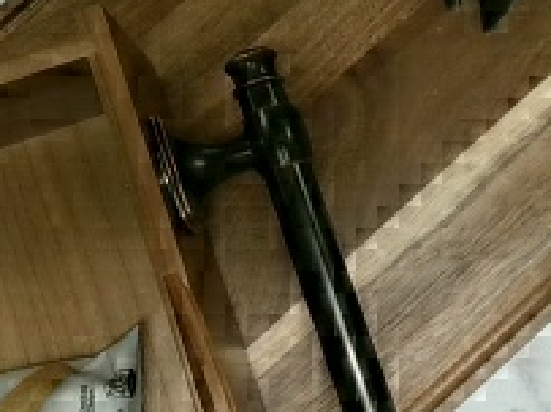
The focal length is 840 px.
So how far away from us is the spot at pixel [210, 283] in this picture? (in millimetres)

382 millimetres

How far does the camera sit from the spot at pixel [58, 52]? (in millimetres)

347 millimetres

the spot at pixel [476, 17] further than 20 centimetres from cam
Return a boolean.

true

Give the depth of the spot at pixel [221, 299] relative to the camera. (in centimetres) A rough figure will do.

40 centimetres

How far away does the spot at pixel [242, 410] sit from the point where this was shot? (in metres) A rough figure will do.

0.36 metres

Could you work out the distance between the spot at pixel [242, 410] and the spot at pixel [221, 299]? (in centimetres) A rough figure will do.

6 centimetres

